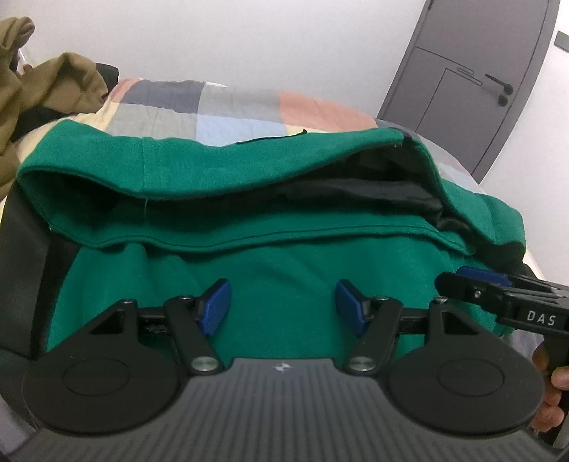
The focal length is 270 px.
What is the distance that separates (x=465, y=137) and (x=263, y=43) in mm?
1166

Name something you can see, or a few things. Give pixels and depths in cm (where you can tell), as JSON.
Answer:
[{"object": "patchwork bed", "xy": [235, 103], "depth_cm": 46.8}, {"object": "green jacket", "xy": [285, 220]}]

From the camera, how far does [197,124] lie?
40.0 cm

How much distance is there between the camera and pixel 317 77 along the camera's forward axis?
4.525ft

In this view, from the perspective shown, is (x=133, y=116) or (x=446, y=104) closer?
(x=133, y=116)

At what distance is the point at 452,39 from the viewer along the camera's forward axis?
1040 millimetres

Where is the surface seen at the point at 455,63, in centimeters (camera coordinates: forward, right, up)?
(107.7, 95.3, 96.6)

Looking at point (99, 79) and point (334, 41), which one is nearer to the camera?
point (99, 79)

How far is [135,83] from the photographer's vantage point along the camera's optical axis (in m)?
0.450

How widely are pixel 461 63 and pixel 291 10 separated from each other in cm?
97.5

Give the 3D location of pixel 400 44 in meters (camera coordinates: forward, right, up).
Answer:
(1.308, 0.726, 1.225)

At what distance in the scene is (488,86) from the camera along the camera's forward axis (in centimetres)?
92.8

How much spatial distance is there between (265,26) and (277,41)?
110mm

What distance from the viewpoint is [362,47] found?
1287mm

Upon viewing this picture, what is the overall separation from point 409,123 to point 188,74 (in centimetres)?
131.1

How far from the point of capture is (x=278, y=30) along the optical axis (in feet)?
3.637

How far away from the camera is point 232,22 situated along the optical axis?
1.014 m

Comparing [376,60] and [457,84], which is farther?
[376,60]
